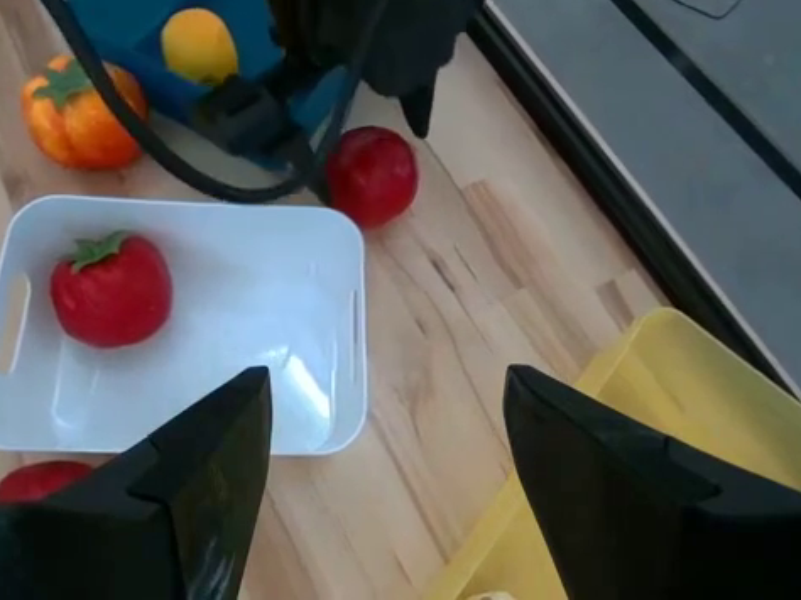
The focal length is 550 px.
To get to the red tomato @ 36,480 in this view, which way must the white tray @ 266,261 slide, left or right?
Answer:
left
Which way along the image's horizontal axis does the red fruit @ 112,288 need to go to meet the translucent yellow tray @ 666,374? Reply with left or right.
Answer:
right
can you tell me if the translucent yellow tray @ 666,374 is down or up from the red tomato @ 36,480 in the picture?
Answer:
up
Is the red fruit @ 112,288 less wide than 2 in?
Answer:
no
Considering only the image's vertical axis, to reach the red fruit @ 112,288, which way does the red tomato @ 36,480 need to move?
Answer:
up
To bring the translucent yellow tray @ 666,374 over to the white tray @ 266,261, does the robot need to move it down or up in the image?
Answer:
up
